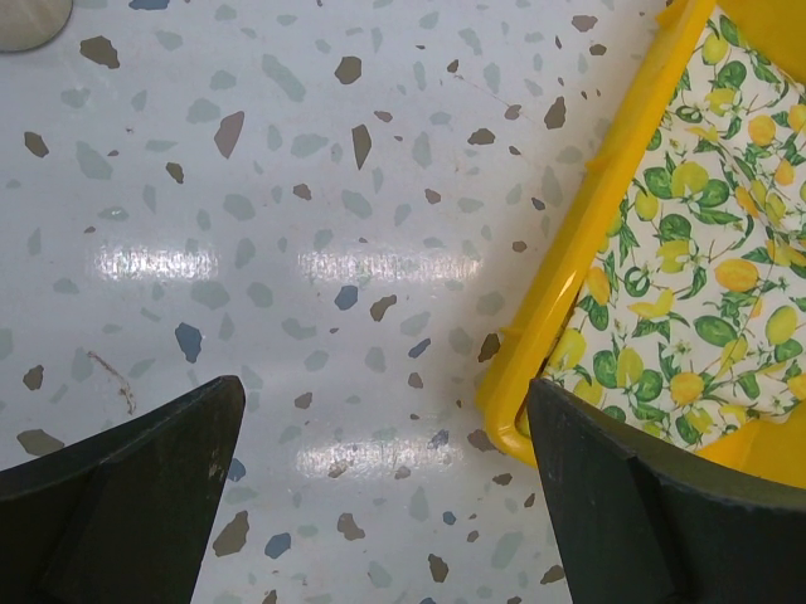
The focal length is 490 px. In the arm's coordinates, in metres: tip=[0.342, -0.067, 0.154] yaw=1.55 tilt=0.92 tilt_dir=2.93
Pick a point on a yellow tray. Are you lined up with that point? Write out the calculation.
Yellow tray: at (765, 449)
Spot straight below the gripper: (331, 360)
Gap right in the image ≈ 0.311 m
Gap up in the image ≈ -0.067 m
Image right, in the arm's axes = (cos(yaw), sin(yaw)) = (cos(1.55), sin(1.55)) = (0.021, 1.000)
Image up, in the arm's axes = (-sin(yaw), cos(yaw)) = (-1.000, 0.021)
Move = gap right × image right + gap up × image up = 0.311 × (0.021, 1.000) + (-0.067) × (-1.000, 0.021) = (0.074, 0.310) m
Goal = tip + move = (0.342, -0.067) + (0.074, 0.310) = (0.416, 0.243) m
Distance to move = √(0.074² + 0.310²) = 0.319 m
Lined up (within 0.02 m)? 0.319 ≥ 0.02, so no
